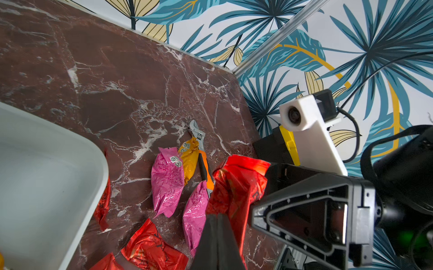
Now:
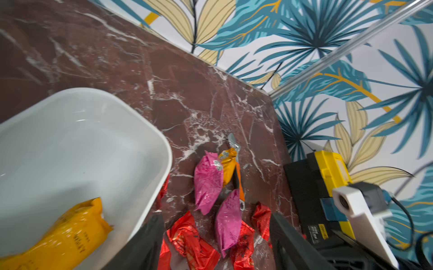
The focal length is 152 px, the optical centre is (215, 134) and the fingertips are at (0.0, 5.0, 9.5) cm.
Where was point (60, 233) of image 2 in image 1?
out of view
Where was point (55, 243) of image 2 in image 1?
out of view
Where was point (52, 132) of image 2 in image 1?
out of view
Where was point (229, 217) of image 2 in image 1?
[197, 213]
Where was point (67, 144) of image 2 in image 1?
out of view
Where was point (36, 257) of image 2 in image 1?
out of view
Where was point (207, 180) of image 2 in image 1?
[166, 180]
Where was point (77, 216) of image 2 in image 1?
out of view
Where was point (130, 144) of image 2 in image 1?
[53, 157]
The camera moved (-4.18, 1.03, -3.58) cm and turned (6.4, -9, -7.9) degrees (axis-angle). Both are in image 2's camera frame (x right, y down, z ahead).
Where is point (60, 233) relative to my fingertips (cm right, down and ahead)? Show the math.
Match in image 1: out of view, so can't triangulate
Depth by eye ≈ 15.5 cm
Right of the camera ≈ -16.0 cm
Down from the camera ≈ 9.6 cm
From the fingertips = (right, down, depth) - fingertips = (-16.0, 9.6, 15.5) - (0.0, 5.0, 9.5) = (-16.0, 4.6, 6.0) cm
Between the fingers? no
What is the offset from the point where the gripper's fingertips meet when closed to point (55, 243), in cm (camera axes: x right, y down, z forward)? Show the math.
Match in image 1: out of view, so can't triangulate
Depth by eye ≈ 15.2 cm
Right of the camera ≈ -16.2 cm
Down from the camera ≈ 10.3 cm
From the fingertips = (right, down, depth) - fingertips = (-16.2, 10.3, 15.2) - (0.0, 5.0, 9.5) = (-16.2, 5.3, 5.7) cm
Between the fingers? no
